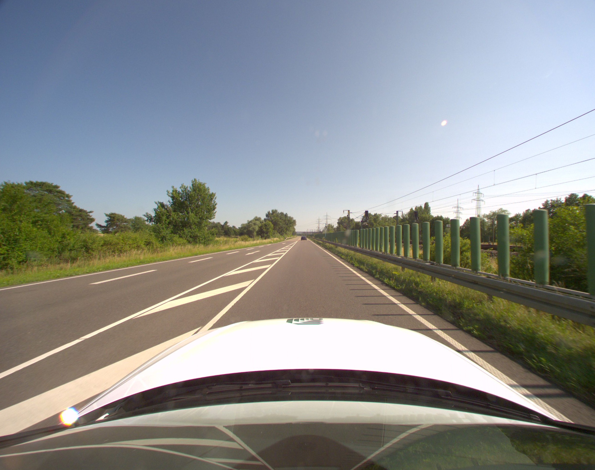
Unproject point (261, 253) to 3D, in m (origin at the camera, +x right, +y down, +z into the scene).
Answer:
(-3.42, 1.69, 19.13)

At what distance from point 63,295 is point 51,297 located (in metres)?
0.22

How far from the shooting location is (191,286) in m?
6.77

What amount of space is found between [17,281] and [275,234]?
66248 mm

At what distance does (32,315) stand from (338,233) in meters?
22.0

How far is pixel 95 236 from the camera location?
537 inches

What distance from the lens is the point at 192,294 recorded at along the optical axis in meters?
5.96

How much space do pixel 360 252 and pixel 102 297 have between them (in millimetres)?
11774

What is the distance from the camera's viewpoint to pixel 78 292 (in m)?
6.39

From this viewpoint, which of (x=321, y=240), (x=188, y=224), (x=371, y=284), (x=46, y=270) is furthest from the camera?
(x=321, y=240)

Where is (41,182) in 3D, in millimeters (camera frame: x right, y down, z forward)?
(-53178, -10307, 45549)

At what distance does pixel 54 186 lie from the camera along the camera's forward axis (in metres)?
47.0

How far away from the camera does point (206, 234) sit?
1048 inches

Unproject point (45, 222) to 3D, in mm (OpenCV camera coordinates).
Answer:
(-13095, -589, 11381)

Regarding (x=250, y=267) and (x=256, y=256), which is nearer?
(x=250, y=267)

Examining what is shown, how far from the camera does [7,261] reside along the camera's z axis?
9.19 m

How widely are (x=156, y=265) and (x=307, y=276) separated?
9242 millimetres

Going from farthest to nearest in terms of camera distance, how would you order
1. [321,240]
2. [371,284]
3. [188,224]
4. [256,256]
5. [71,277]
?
[321,240]
[188,224]
[256,256]
[71,277]
[371,284]

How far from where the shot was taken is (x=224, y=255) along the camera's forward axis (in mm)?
18228

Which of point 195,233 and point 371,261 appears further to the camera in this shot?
point 195,233

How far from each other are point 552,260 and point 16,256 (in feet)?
62.4

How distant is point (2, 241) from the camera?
961 cm

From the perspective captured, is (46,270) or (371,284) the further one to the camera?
(46,270)
